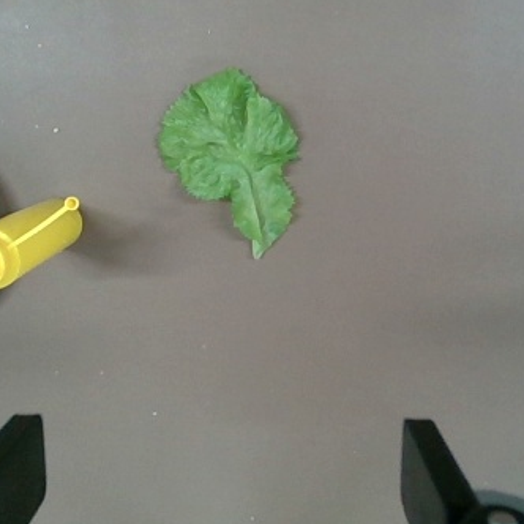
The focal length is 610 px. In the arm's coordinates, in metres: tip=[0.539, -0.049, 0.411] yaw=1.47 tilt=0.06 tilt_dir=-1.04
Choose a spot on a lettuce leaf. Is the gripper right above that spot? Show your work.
Lettuce leaf: pixel (228, 138)
Where the gripper would land: (274, 209)
Error right in the picture ≈ -0.041 m
Error up in the picture ≈ 0.066 m
Picture right, in the arm's axes = (cos(yaw), sin(yaw)) = (cos(1.47), sin(1.47)) = (0.101, 0.995)
Picture up, in the arm's axes = (-sin(yaw), cos(yaw)) = (-0.995, 0.101)
Move = error right × picture right + error up × picture up = -0.041 × (0.101, 0.995) + 0.066 × (-0.995, 0.101) = (-0.070, -0.034) m
New position = tip + move = (0.539, -0.049) + (-0.070, -0.034) = (0.469, -0.083) m
Length of the move = √((-0.070)² + (-0.034)²) = 0.078 m
Lined up (within 0.02 m)? 0.078 ≥ 0.02, so no
